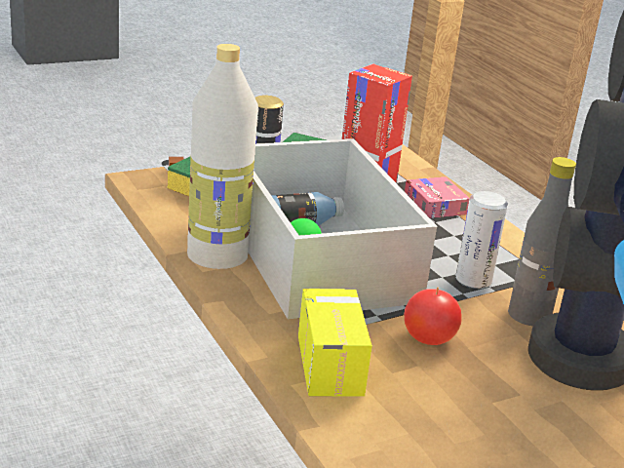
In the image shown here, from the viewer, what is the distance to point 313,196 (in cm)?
152.4

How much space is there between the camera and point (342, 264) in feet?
4.267

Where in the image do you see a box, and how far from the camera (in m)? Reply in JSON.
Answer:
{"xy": [437, 197], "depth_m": 1.617}

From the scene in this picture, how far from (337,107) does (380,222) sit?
2.450 metres

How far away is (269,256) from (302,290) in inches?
3.58

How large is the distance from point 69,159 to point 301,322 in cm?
216.5

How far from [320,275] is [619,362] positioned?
1.278 ft

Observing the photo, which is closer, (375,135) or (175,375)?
(375,135)

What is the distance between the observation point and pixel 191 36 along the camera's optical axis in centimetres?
451.9

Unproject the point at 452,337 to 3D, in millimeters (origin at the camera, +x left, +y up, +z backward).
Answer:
(-185, -137, -1311)

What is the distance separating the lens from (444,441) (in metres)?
1.121

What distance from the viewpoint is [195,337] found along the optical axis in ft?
7.887

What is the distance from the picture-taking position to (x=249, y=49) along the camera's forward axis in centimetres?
443.1

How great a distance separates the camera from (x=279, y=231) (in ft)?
4.312

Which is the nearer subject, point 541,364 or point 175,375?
point 541,364

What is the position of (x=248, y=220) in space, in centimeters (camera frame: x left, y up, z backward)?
(9.0, 1.9, -141.1)

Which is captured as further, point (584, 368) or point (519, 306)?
point (519, 306)

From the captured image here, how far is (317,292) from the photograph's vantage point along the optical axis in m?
1.239
